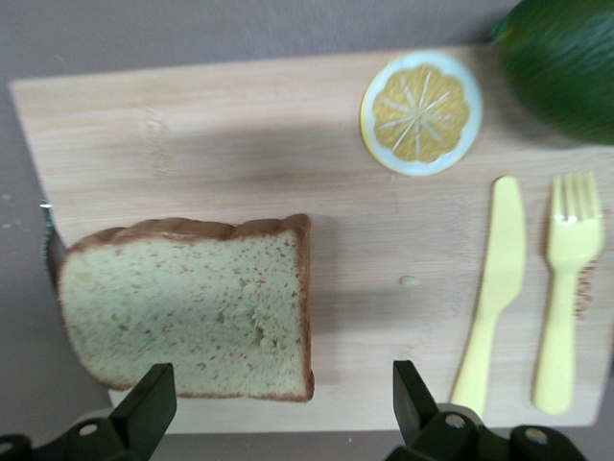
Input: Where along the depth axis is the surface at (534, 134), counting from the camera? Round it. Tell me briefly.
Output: Around 19 cm.
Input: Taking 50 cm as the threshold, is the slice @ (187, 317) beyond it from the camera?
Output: No
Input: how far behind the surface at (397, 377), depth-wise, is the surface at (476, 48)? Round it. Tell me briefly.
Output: By about 3 cm.
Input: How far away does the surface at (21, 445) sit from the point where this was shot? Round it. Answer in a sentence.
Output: The camera is 10 cm from the surface at (21, 445).
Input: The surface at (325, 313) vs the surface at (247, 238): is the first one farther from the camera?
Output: Yes
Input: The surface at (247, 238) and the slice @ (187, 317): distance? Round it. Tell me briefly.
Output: About 6 cm.
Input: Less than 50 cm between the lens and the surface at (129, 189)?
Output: Yes
